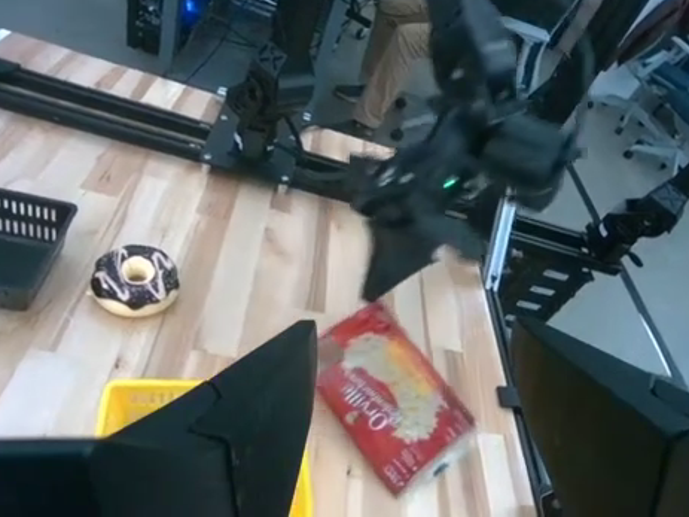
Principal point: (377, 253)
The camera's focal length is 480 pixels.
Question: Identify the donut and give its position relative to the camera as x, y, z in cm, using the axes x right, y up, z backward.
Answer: (-23.8, -3.0, -46.9)

